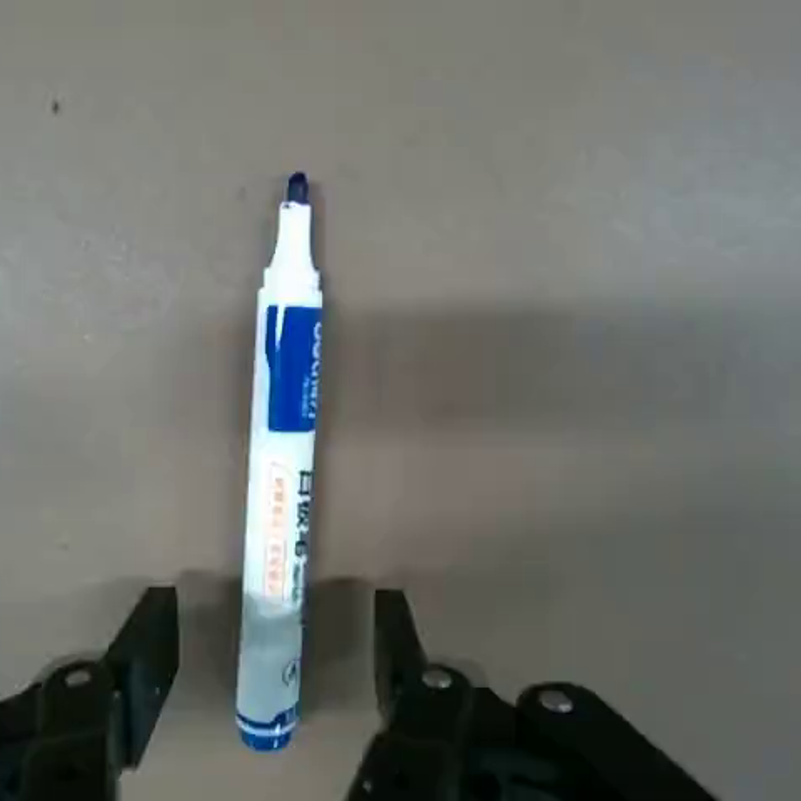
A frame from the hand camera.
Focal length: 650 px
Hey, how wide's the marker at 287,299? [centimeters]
1.4 centimeters
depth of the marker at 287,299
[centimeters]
14.2 centimeters
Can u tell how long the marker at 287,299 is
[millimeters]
137 millimeters
